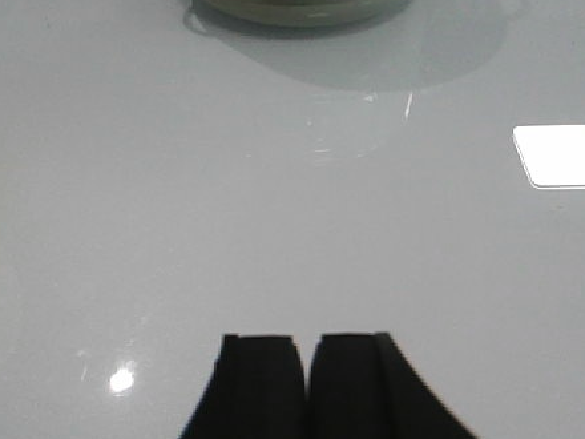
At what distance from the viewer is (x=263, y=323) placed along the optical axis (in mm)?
362

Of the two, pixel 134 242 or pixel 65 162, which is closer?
pixel 134 242

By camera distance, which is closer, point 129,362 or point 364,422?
point 364,422

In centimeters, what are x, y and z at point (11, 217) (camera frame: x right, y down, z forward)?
(-18.1, -0.1, 42.7)

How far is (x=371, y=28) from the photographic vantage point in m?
0.592

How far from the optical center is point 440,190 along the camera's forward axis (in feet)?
1.420

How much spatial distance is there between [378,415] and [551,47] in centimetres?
54.4

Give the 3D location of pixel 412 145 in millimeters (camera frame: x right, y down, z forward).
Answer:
(86, -53, 468)

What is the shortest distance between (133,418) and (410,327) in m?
0.150

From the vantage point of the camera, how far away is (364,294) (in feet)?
1.226

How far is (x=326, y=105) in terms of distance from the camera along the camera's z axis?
0.506m

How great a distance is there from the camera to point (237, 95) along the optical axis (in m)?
0.520

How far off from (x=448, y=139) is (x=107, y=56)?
0.987ft

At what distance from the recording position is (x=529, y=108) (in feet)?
1.641

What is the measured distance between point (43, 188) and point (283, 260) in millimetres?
178

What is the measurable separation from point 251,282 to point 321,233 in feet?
0.185

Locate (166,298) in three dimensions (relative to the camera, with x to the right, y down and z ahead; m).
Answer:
(-0.072, 0.045, 0.377)

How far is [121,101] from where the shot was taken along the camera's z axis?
0.518m

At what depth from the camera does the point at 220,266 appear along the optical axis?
15.42 inches

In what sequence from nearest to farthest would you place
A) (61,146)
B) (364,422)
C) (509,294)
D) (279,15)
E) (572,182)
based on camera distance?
(364,422) < (509,294) < (572,182) < (61,146) < (279,15)

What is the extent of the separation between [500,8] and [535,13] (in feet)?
0.104

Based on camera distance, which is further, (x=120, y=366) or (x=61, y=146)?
(x=61, y=146)

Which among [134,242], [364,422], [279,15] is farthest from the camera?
[279,15]
